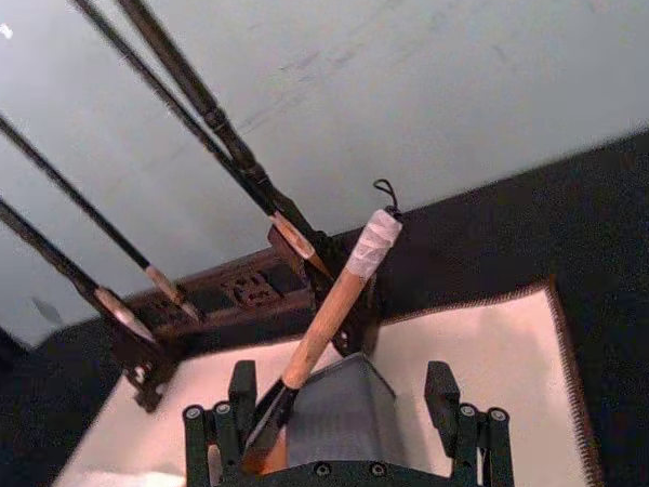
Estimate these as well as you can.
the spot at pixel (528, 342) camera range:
26 cm.
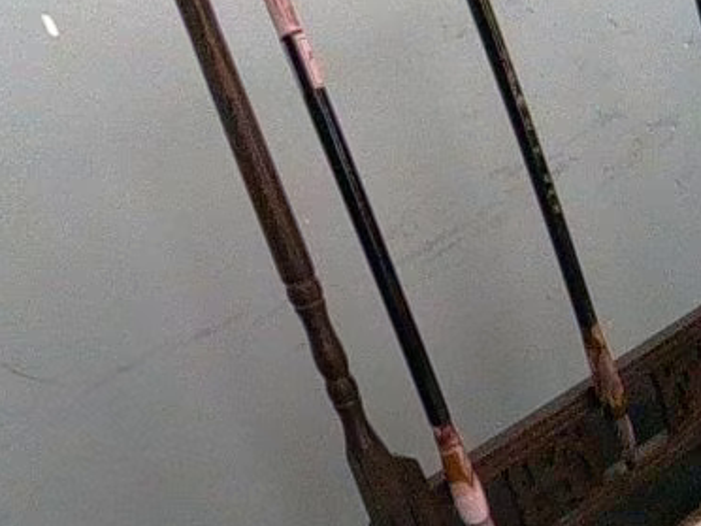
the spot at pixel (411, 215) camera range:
46 cm.
